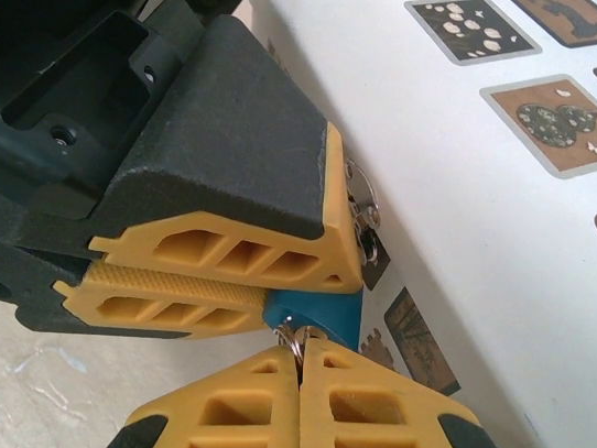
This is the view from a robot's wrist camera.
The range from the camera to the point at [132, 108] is 2.9 inches.
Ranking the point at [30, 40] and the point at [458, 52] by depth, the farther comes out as the point at [458, 52].
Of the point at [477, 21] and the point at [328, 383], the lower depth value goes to the point at [328, 383].
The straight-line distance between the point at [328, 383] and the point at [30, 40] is 2.8 inches.
